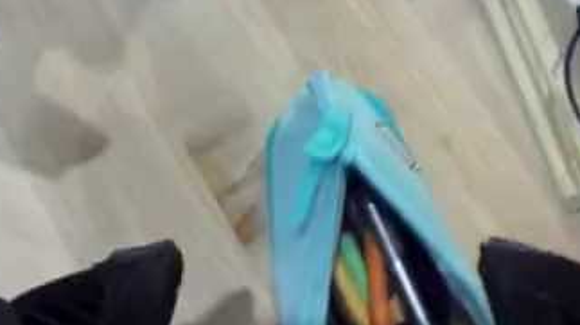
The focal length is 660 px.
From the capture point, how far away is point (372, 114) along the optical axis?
0.380 meters

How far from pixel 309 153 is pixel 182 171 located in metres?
0.130

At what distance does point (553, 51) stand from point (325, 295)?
238mm

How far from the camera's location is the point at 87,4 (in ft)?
1.445

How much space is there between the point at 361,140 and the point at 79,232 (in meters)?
0.189

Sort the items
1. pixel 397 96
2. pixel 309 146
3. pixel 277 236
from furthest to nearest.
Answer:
pixel 397 96 > pixel 277 236 > pixel 309 146

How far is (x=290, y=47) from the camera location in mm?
435

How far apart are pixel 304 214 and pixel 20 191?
196mm

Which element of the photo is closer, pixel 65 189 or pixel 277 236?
pixel 277 236

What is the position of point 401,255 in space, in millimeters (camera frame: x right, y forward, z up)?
(62, 360, -52)

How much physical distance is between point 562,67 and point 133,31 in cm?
27.7

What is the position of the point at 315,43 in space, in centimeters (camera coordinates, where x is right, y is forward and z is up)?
(1.7, 43.6, 7.7)

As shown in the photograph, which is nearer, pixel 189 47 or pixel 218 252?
pixel 218 252

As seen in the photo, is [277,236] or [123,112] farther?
[123,112]

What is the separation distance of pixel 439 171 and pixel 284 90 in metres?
0.112

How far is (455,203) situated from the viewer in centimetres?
41.1

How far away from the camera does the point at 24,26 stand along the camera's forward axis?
43.6 cm

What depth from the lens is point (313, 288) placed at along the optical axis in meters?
0.308

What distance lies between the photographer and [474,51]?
43.7 centimetres

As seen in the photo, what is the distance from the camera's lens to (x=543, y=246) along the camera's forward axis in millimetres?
405

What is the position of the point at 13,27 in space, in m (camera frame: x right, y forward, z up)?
(-0.175, 0.435, 0.085)

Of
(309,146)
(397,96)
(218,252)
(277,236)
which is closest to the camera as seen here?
(309,146)

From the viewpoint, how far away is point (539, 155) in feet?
1.379
